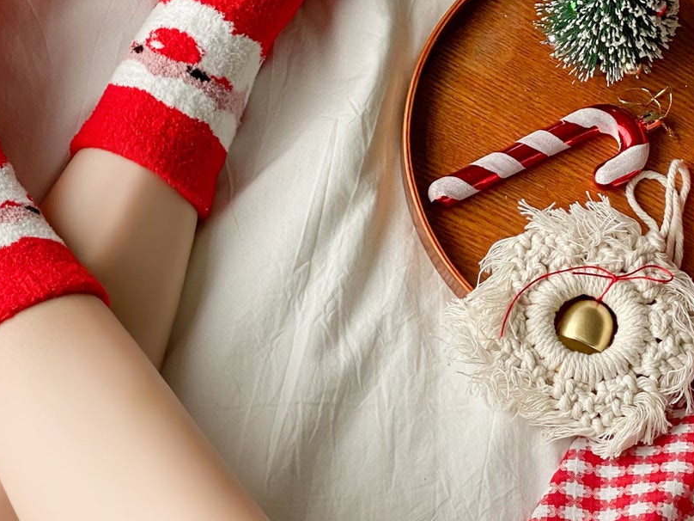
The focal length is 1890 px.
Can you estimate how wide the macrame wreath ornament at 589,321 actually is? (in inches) approximately 5 in
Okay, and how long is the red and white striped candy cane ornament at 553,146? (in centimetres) approximately 12 cm
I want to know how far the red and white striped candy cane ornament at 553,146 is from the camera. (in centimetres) approximately 99 cm
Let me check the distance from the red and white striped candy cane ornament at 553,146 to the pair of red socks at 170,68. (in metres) approximately 0.21 m
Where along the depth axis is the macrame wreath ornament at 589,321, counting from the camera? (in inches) approximately 38 in
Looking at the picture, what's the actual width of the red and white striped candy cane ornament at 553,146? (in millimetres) approximately 44 mm
